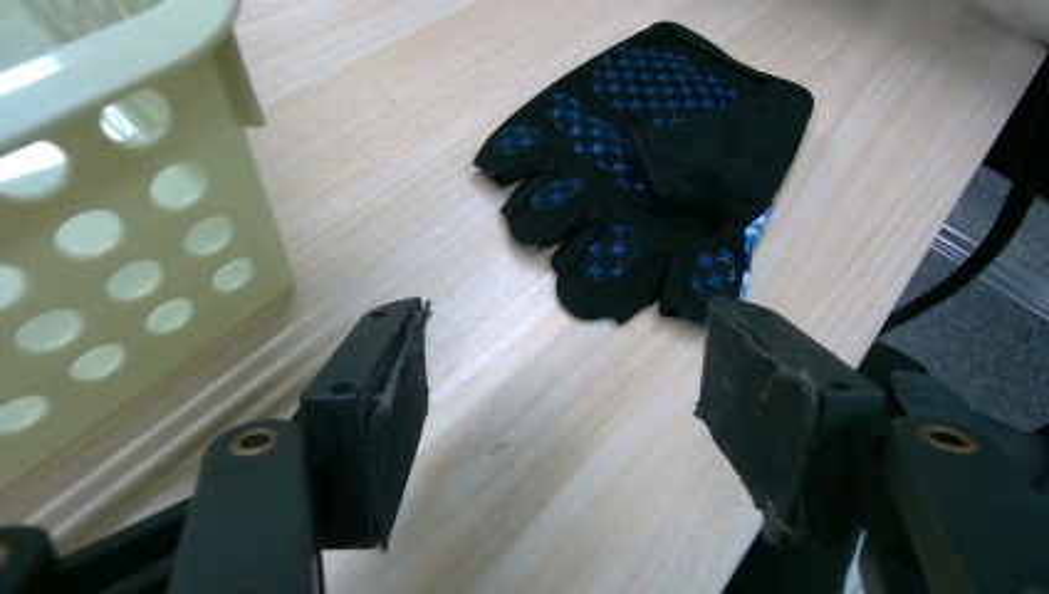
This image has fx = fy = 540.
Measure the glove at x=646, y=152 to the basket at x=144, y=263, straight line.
5.1 inches
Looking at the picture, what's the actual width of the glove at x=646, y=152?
3.3 inches
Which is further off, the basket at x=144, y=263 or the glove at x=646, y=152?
The glove
